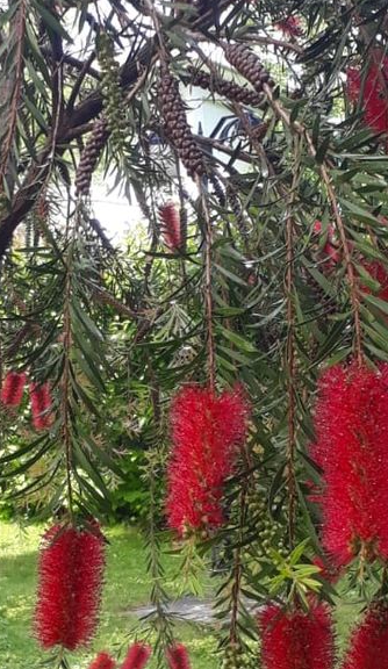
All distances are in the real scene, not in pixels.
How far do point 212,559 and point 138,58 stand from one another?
638 millimetres

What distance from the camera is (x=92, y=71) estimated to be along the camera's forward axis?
5.22 feet

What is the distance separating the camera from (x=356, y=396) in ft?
2.53

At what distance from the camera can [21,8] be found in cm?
91

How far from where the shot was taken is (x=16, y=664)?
5.33 meters

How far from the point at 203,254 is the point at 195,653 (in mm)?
4790

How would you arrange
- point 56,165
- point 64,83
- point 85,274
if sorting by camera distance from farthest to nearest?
point 64,83 > point 56,165 > point 85,274

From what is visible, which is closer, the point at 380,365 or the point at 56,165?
the point at 380,365

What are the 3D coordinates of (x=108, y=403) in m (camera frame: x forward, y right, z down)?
(1.66, -0.12, 0.10)

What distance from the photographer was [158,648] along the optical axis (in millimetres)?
2068

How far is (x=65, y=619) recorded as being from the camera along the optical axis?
103 cm

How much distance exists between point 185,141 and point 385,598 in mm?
506

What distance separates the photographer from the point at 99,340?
1124 millimetres

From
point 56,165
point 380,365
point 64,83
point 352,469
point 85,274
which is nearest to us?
point 352,469

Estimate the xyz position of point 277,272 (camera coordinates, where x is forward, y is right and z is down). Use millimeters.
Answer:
(1055, 75, -55)

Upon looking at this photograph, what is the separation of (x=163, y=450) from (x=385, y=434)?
0.91m

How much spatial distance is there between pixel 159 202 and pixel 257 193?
106 cm

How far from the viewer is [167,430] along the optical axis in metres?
1.60

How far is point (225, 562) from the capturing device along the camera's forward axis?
42.5 inches

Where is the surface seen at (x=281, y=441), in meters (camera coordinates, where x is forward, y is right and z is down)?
(0.99, 0.08, 0.09)

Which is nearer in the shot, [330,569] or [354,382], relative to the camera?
[354,382]

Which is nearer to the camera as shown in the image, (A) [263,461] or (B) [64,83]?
(A) [263,461]

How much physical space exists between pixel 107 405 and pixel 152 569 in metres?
0.38
